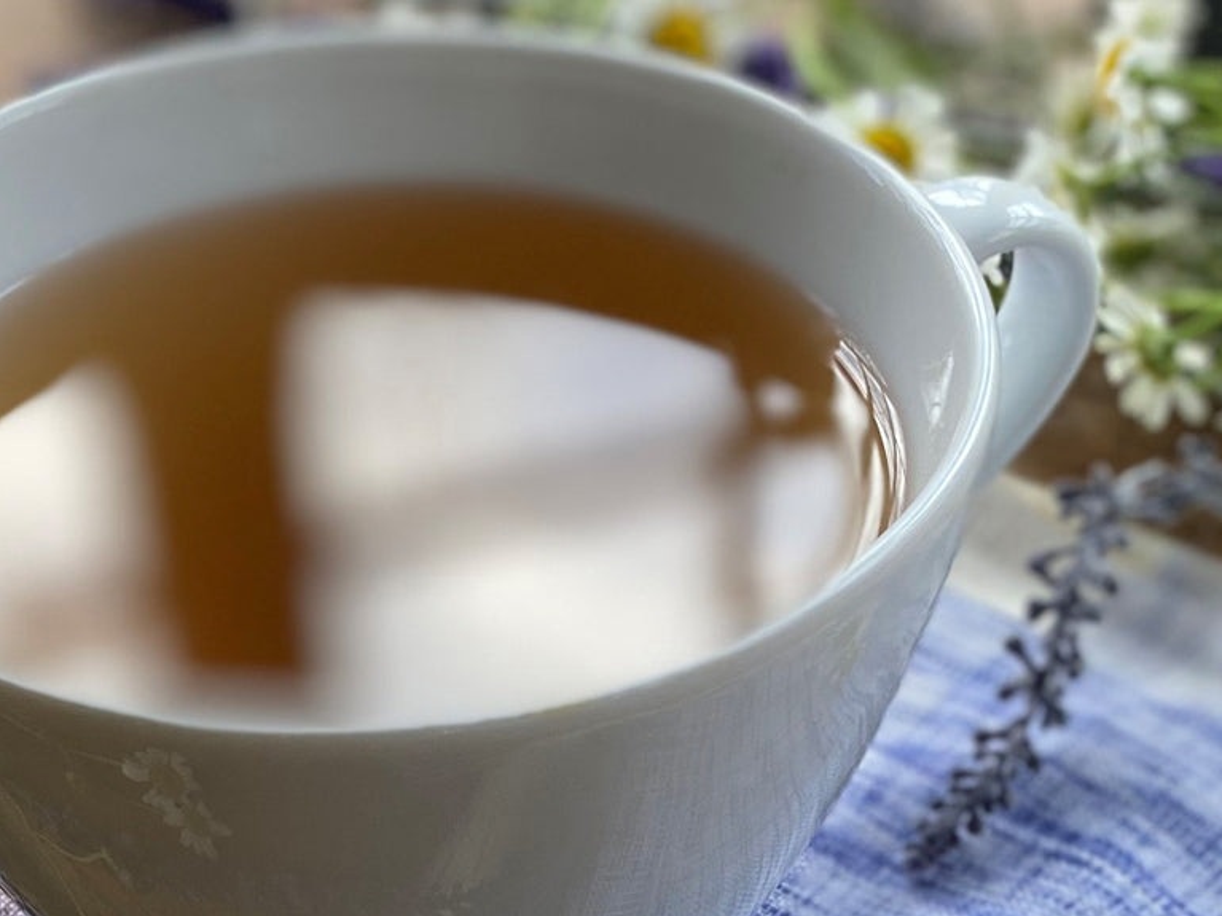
The herbal tea seen at <375, 462> has a depth from the camera of 304 mm.
As the crow flies, the teacup handle seen at <1031, 301> to the herbal tea seen at <375, 462> is 59 mm.
